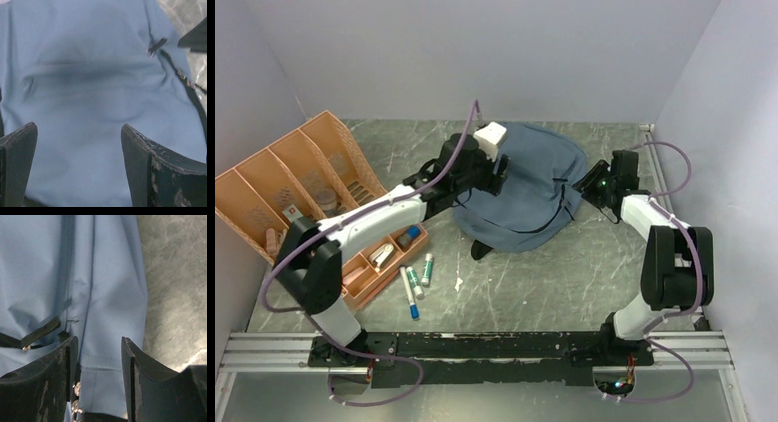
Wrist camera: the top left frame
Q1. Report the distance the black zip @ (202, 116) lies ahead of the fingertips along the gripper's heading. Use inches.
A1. Around 2.7 in

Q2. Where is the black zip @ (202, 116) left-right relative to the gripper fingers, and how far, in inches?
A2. Right 6.5 in

